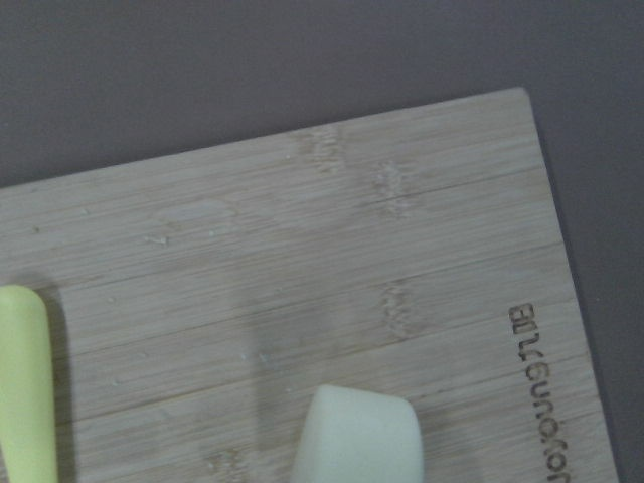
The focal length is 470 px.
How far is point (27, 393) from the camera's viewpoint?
0.497 ft

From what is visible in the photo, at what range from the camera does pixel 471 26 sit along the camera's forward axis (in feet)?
0.653

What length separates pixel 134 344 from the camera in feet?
0.533

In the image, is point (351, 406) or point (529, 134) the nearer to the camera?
point (351, 406)

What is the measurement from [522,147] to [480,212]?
32mm

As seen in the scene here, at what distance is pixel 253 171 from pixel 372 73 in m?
0.068

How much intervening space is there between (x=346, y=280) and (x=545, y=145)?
102 mm

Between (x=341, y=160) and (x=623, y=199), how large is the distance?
12.2cm

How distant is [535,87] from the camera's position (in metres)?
0.197

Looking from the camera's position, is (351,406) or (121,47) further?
(121,47)

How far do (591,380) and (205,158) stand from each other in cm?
16.8

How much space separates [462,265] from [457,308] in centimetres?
1.6

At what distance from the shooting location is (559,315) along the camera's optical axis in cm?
17.9

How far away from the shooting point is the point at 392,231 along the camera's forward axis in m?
0.174

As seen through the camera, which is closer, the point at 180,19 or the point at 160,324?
the point at 160,324

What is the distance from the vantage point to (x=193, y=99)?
18.6 centimetres

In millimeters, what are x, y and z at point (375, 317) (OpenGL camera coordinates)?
(20, -27, -172)

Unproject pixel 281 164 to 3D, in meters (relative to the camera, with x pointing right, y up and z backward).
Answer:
(-0.015, 0.029, -0.172)

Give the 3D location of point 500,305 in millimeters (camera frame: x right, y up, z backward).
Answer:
(68, -23, -177)

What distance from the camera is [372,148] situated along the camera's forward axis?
176mm

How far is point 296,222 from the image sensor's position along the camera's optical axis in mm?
171
